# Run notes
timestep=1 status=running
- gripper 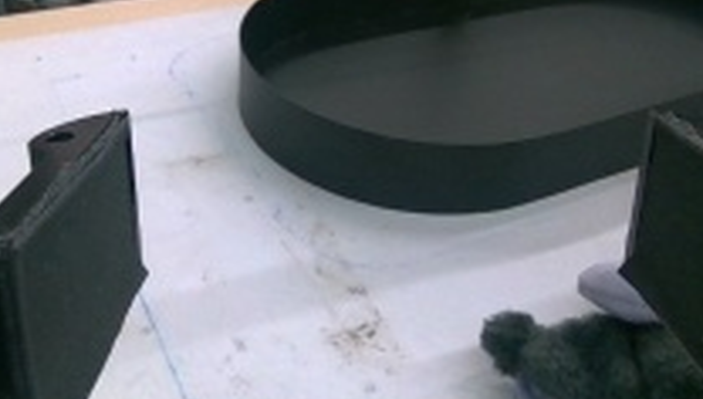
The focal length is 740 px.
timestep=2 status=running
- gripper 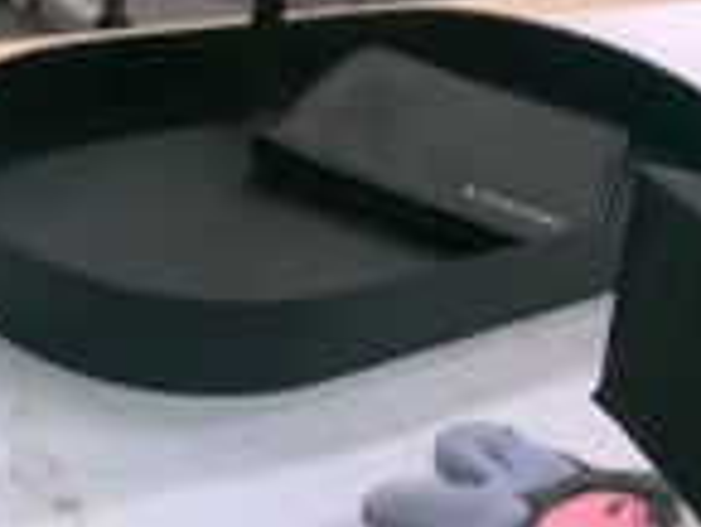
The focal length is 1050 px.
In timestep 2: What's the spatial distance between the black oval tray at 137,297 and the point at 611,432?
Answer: A string stretched from the black oval tray at 137,297 to the point at 611,432 would measure 0.129 m.
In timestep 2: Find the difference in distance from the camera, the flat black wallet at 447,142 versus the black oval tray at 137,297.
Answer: Seen from the camera, the flat black wallet at 447,142 lies further off than the black oval tray at 137,297 by about 0.132 m.
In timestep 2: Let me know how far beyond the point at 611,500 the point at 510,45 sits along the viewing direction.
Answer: From the viewpoint, the point at 510,45 is farther than the point at 611,500 by approximately 0.267 m.
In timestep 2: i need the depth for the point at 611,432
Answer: In camera coordinates, the point at 611,432 has a depth of 0.291 m.
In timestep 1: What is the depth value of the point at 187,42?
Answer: From where the picture was taken, the point at 187,42 is about 0.353 m away.
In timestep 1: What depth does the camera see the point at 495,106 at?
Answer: The point at 495,106 lies at roughly 0.326 m from the camera.
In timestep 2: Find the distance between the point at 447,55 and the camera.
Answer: From where the picture was taken, the point at 447,55 is about 0.460 m away.
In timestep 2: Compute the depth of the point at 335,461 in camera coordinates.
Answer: The distance between the lens and the point at 335,461 is 0.258 m.
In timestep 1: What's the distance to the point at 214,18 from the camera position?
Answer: As far as I can tell, the point at 214,18 is 0.374 m from the camera.
